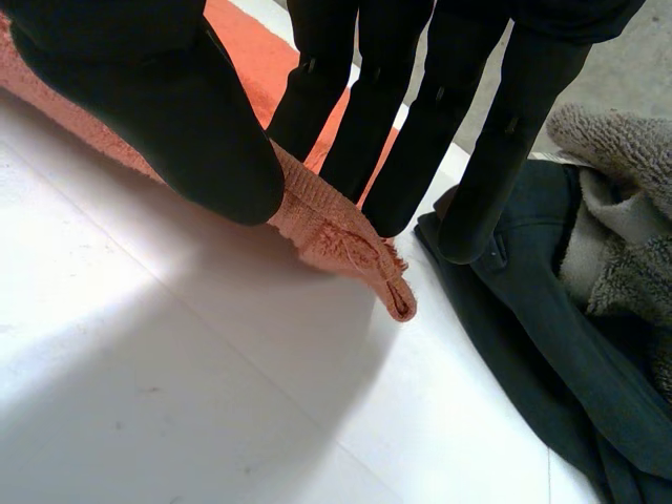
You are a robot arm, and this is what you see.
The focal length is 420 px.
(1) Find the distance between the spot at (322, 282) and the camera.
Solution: Its depth is about 20.1 cm.
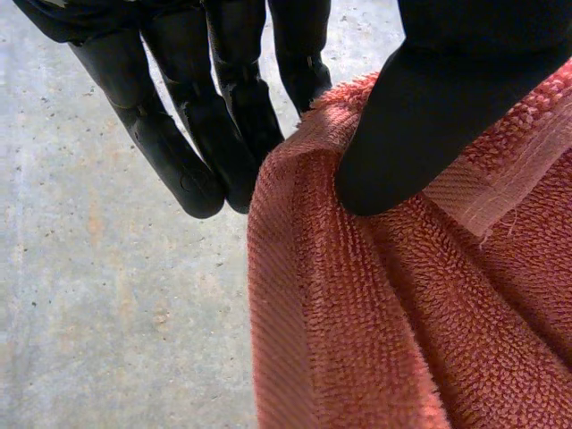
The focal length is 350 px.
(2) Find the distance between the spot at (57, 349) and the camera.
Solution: Its depth is about 55.8 cm.
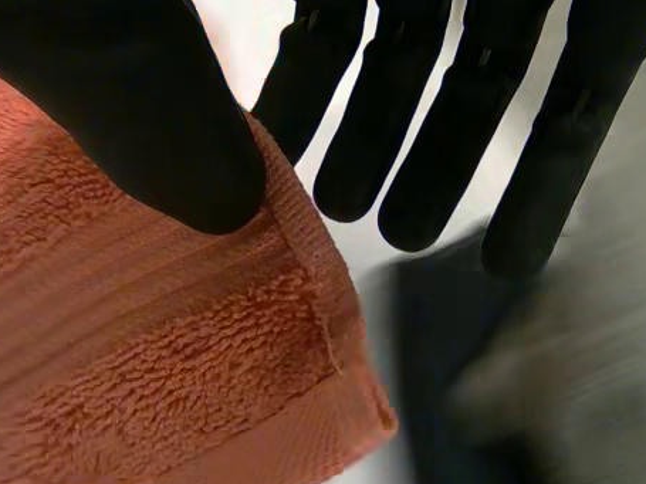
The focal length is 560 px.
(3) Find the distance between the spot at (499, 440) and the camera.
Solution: Its depth is about 27.9 cm.
